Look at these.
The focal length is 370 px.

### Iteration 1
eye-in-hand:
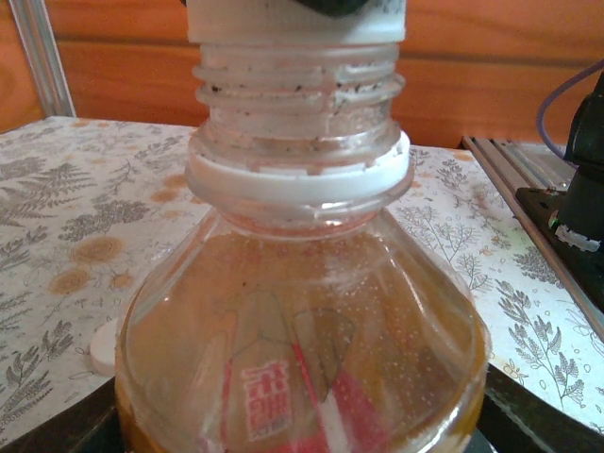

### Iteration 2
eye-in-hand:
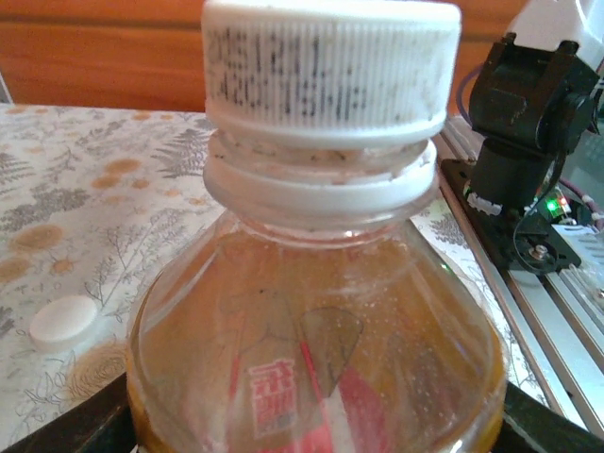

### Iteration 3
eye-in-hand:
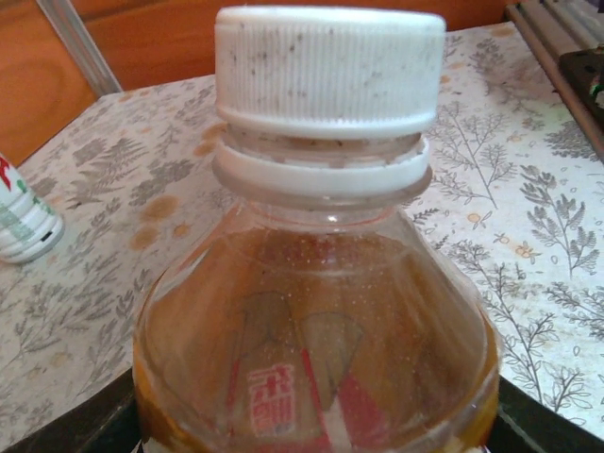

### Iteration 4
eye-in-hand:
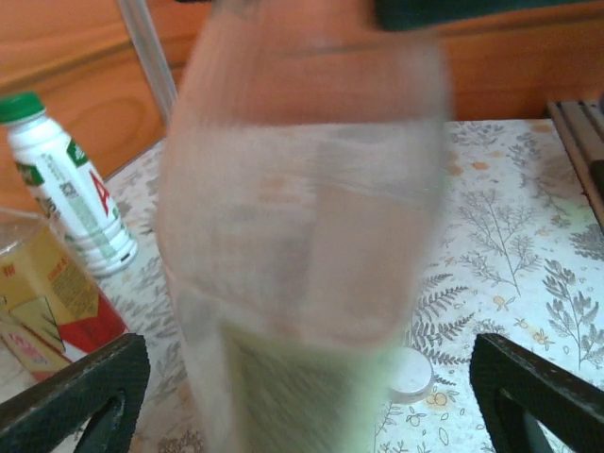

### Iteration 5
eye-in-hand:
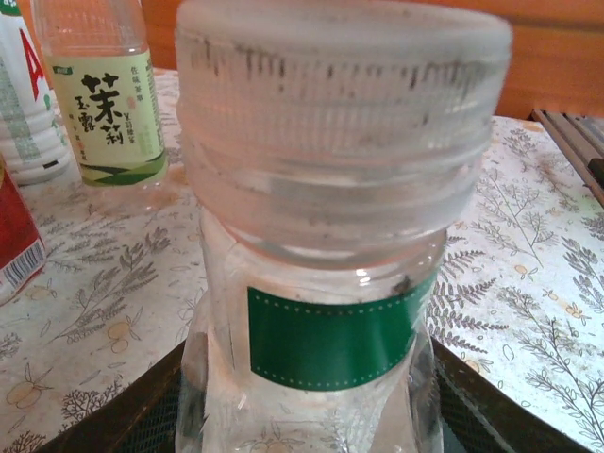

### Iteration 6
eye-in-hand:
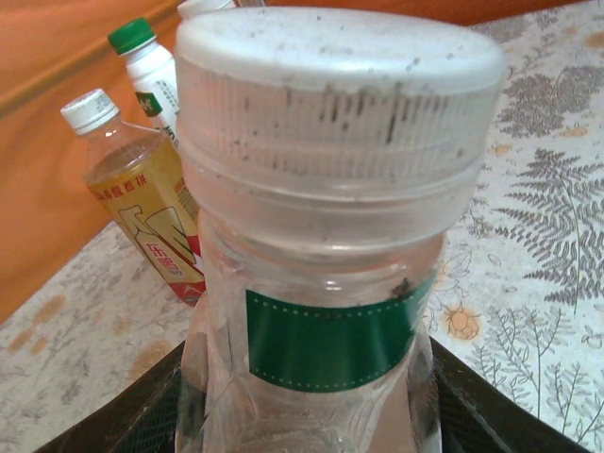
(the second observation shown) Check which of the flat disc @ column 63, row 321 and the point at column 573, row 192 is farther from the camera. the point at column 573, row 192
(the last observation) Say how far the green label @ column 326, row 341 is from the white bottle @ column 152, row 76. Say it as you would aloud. fourteen inches
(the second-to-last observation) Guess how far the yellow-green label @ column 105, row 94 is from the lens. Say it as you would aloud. nine inches
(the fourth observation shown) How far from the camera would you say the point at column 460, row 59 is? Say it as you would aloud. twenty-three inches
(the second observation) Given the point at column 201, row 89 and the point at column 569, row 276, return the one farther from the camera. the point at column 201, row 89
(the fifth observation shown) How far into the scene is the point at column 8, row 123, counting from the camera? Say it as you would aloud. eleven inches
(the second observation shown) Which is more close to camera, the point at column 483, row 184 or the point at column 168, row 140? the point at column 483, row 184
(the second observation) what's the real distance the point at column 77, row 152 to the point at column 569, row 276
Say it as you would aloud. twenty-two inches
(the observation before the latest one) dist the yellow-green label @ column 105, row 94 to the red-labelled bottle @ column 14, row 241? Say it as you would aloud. four inches
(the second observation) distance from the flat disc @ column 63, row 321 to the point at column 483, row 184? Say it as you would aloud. fourteen inches
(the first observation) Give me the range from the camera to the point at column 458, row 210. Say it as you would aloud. sixteen inches
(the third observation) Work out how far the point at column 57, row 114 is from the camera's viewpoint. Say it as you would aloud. twenty-six inches
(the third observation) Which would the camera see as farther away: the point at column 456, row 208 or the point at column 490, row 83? the point at column 490, row 83
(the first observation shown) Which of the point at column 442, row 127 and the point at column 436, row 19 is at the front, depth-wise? the point at column 436, row 19
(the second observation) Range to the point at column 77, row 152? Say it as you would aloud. eighteen inches
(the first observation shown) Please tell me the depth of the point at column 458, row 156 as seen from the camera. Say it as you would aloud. twenty-one inches
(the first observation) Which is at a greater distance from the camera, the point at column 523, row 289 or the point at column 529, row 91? the point at column 529, row 91
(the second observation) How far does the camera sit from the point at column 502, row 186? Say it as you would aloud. thirteen inches
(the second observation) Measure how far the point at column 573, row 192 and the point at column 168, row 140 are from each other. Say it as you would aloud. twenty inches
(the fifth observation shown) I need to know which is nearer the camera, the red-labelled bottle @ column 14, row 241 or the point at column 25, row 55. the red-labelled bottle @ column 14, row 241
